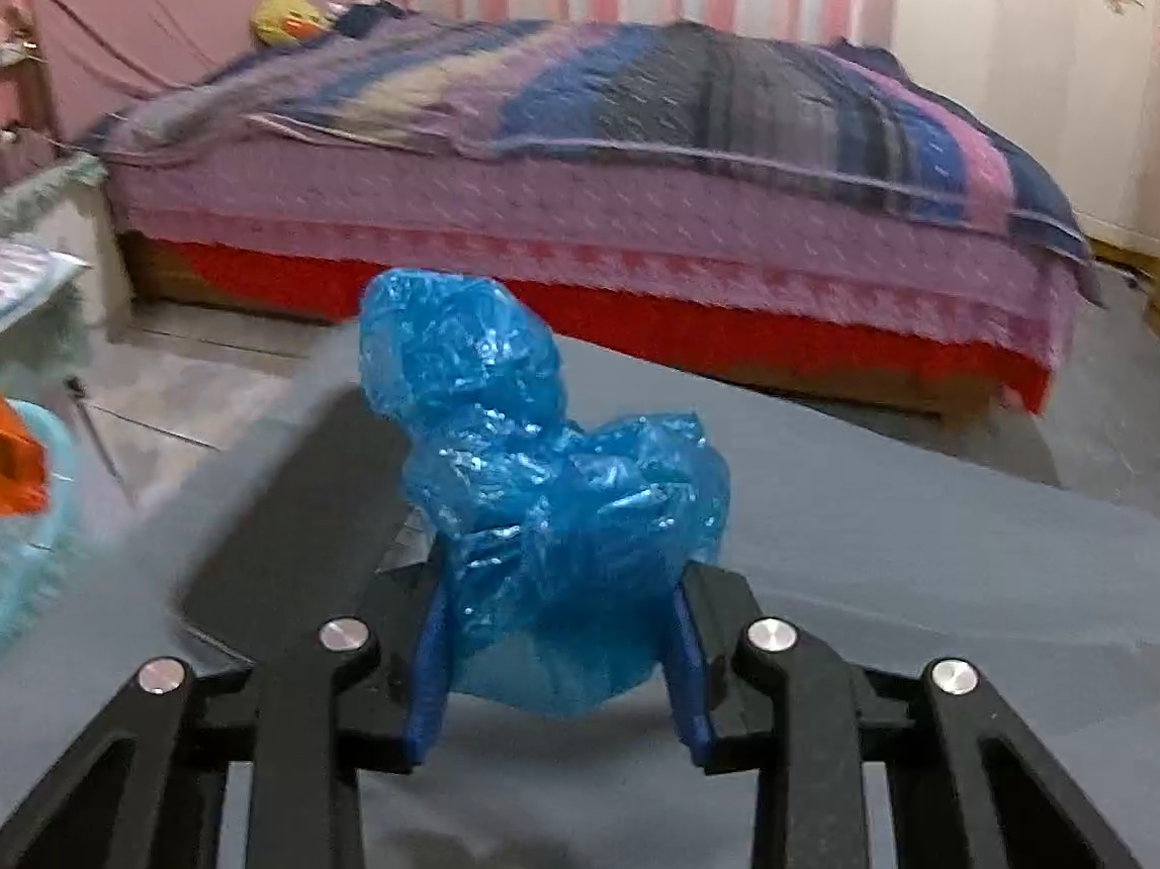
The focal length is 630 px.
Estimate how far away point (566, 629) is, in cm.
9.1
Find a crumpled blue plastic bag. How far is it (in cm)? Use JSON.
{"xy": [543, 472], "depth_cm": 9.8}
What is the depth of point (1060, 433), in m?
1.026
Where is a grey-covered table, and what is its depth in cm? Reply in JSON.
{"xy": [958, 603], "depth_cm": 19.8}
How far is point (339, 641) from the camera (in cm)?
7.1
